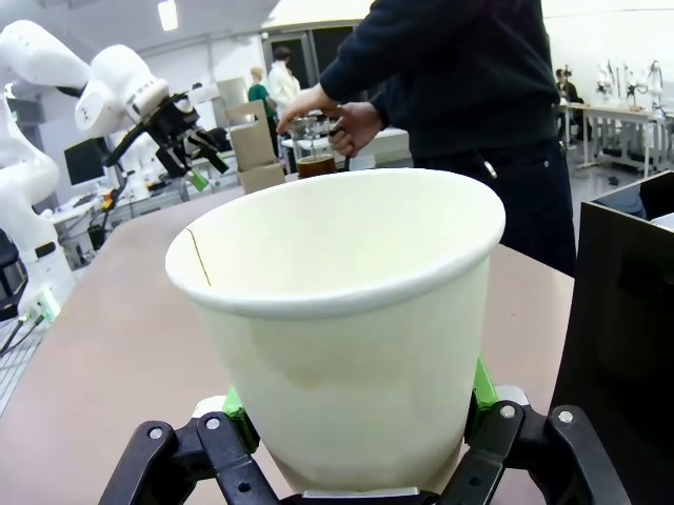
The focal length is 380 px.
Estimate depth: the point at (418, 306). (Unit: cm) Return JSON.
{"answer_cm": 7.6}

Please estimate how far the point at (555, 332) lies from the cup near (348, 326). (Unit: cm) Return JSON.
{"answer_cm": 26.6}

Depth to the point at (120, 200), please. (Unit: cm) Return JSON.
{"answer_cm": 204.4}

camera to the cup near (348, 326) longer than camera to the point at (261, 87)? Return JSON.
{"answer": false}

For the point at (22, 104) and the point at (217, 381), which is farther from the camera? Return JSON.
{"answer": "point at (22, 104)"}

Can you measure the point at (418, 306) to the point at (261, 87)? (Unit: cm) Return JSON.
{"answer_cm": 506.3}

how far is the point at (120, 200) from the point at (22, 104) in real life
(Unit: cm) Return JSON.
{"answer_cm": 474.8}

